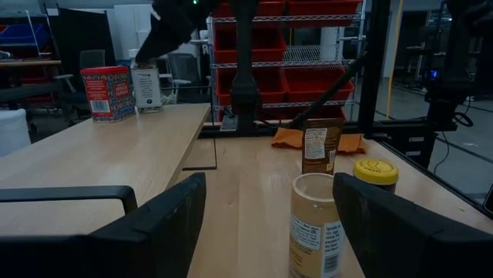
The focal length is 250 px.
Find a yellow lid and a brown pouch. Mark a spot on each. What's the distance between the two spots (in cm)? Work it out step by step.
Yellow lid: pixel (375, 171), depth ≈ 29.4 cm
Brown pouch: pixel (322, 131), depth ≈ 46.0 cm
Gap across the image ≈ 5.5 cm
Depth gap = 46.0 - 29.4 = 16.6 cm
Straight-line distance = √(gap across the image² + depth gap²) = √(5.5² + 16.6²) = 17.5 cm
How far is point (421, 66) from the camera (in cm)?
473.5
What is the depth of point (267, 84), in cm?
216.8
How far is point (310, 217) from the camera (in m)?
0.242
